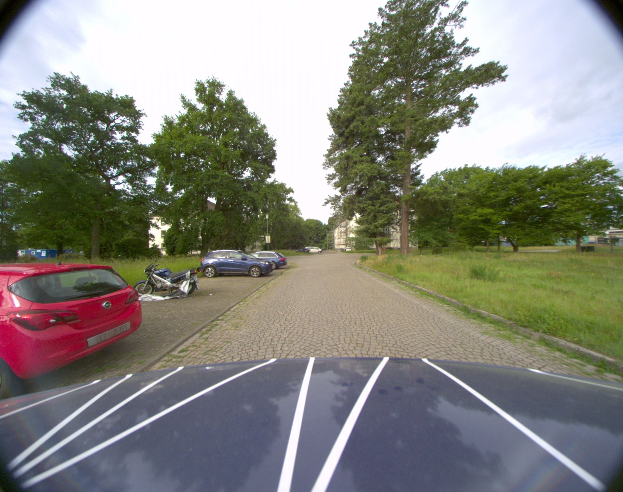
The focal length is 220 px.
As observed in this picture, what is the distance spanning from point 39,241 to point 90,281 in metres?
50.7

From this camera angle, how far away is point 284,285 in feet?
33.5

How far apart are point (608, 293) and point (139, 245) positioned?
129 ft

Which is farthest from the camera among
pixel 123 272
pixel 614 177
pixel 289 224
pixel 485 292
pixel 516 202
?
pixel 289 224

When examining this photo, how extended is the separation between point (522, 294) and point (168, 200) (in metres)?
26.5

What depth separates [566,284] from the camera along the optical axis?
7662mm

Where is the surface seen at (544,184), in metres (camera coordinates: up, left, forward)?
(6.98, -25.43, 24.05)

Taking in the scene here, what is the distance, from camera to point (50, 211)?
60.6 feet

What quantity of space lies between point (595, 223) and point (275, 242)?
6006cm

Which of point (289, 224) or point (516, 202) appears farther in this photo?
point (289, 224)

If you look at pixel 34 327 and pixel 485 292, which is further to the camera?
pixel 485 292

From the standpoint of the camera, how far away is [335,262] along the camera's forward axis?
23924 mm

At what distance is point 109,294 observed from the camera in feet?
11.4

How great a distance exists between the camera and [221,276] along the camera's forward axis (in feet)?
45.8

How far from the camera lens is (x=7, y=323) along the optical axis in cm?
236

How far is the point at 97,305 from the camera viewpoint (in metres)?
3.12

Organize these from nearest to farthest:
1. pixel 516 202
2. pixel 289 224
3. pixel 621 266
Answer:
pixel 621 266 < pixel 516 202 < pixel 289 224

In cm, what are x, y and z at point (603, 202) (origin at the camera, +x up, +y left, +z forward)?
(430, -2702, 2034)

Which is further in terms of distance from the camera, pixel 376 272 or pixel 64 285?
pixel 376 272

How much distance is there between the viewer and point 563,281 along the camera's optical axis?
27.2ft

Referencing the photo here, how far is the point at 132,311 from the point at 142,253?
106ft

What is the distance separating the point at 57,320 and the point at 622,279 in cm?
1504

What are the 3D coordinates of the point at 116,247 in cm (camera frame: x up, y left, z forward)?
(13, 2542, 2840)
